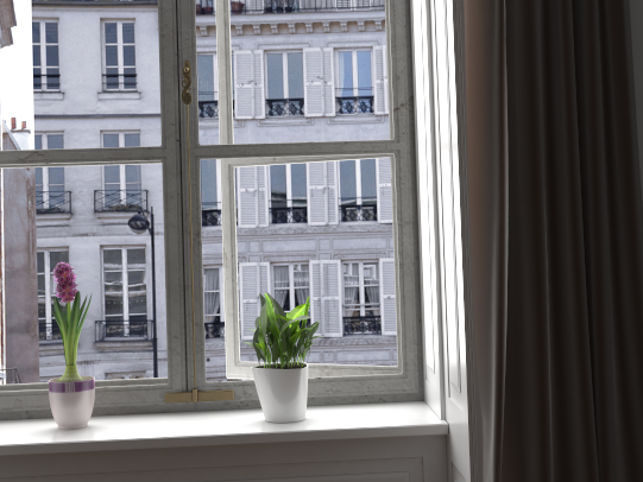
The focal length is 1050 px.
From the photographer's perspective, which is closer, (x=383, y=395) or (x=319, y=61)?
(x=383, y=395)

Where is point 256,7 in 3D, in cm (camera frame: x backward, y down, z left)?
(-611, -137, 38)

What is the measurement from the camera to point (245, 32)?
6109 millimetres

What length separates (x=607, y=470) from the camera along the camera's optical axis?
2.44 meters

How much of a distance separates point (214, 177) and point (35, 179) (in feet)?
3.30

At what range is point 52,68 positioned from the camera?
5.98m

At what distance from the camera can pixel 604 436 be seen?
2.45 metres

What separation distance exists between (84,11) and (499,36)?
13.4ft

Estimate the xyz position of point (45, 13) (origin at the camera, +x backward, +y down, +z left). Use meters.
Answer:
(-5.96, -1.30, 1.57)

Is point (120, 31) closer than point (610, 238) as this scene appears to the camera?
No

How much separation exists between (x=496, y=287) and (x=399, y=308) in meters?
0.84

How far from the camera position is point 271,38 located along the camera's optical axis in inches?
240

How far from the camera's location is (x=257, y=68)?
6.11 m

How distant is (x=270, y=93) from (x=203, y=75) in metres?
0.40

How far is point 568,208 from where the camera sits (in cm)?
245

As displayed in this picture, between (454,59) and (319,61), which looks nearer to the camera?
(454,59)

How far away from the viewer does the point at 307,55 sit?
241 inches

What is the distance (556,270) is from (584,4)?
64cm

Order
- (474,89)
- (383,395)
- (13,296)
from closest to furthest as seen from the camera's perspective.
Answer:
(474,89) → (383,395) → (13,296)

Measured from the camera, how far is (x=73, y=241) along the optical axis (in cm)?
601

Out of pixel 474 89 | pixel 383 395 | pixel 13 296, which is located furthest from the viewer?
pixel 13 296

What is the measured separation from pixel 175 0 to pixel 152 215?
296cm

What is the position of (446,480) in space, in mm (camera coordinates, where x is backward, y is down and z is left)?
(-2963, 666, -349)
